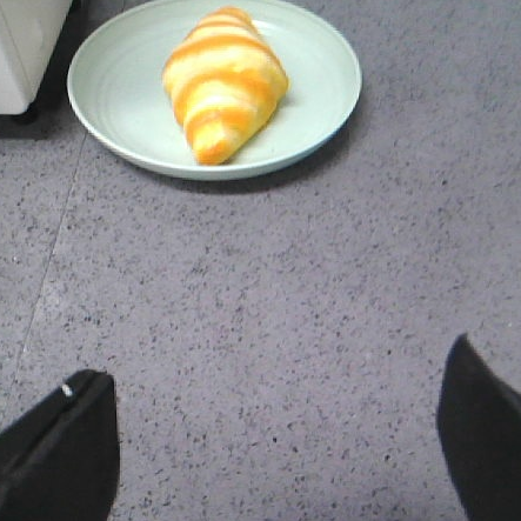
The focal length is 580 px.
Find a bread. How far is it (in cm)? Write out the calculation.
Location: (224, 77)
Edges: (174, 116), (272, 50)
Size in the image = sqrt((272 - 174)^2 + (116 - 50)^2) = 118 px
True size: about 7.6 cm
Depth = focal length * true size / size in the image = 580 * 7.6 / 118 = 37.4 cm
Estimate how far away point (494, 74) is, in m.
0.440
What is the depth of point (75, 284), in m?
0.319
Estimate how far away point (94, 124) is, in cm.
37.1
